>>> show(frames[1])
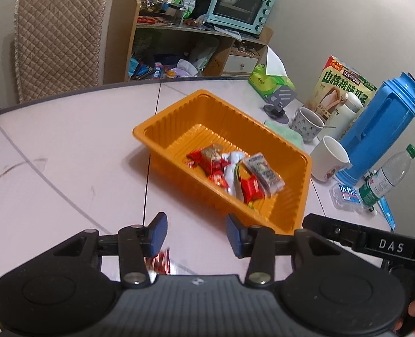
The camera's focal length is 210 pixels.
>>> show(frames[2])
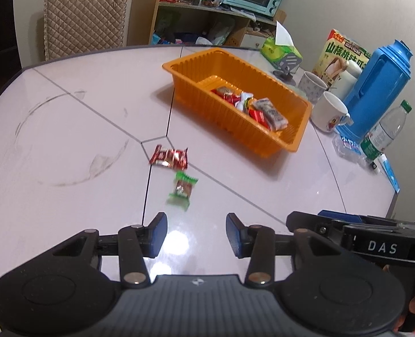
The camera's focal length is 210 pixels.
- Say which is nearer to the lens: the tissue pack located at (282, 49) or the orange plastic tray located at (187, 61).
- The orange plastic tray
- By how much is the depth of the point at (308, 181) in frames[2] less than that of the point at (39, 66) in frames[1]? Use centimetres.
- 27.6 centimeters
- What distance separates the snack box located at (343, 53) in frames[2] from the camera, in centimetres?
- Around 55.0 centimeters
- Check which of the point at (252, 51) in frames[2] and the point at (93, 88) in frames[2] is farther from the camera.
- The point at (252, 51) in frames[2]
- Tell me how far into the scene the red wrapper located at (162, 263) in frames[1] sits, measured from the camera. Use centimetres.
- Around 23.5 centimeters
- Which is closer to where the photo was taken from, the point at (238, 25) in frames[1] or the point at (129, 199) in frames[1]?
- The point at (129, 199) in frames[1]
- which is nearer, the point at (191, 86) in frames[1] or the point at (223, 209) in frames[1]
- The point at (223, 209) in frames[1]
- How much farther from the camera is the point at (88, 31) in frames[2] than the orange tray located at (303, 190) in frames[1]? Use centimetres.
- 45.1 centimeters
